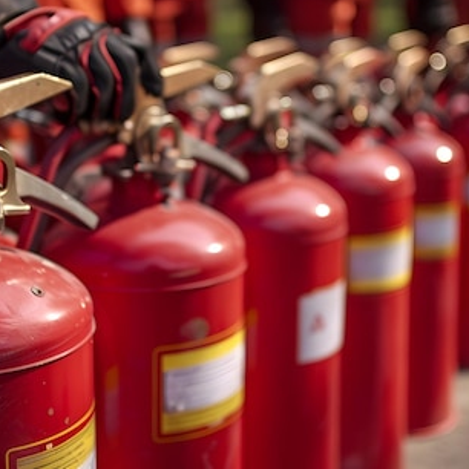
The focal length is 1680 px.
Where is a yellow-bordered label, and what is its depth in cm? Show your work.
Position in the image: (200, 385)
Endpoints: (161, 442), (241, 325)
Size in pixels = √((241 − 161)² + (442 − 325)²) = 142 px
Physical size ≈ 13.5 cm
Distance from the camera = focal length × physical size / size in pixels = 1680 × 13.5 / 142 = 159.7 cm
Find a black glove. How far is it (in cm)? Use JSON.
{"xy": [75, 62], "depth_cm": 153.4}
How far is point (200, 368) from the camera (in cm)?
161.4
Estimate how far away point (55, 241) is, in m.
1.626
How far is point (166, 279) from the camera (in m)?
1.579
